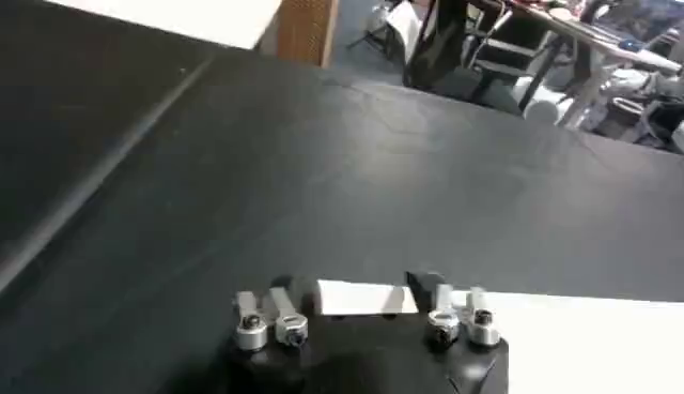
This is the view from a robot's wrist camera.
**Please tell me the depth of the spot at (363,47) as seen from the camera. Use a full sentence.**
In this image, the depth of the spot at (363,47) is roughly 3408 millimeters.

**Taking depth into account, what's the distance between the spot at (286,216) and the spot at (118,251)? Use a full sentence.**
The distance of the spot at (286,216) from the spot at (118,251) is about 115 millimeters.

**Compute the depth of the spot at (289,125) in camera coordinates. Use a full sentence.**
From the viewpoint of this photo, the spot at (289,125) is 378 millimeters away.

**please estimate depth for the spot at (79,191)
Use a full sentence.**
From where the picture was taken, the spot at (79,191) is about 248 millimeters away.

**Who's closer to the camera, the spot at (265,283) or the spot at (634,271)? Use a full sentence.**
Weighing the spot at (265,283) against the spot at (634,271) for camera distance, the nearer is the spot at (265,283).

**depth of the spot at (118,251)
Use a full sentence.**
The z-distance from the camera to the spot at (118,251) is 221 millimeters.

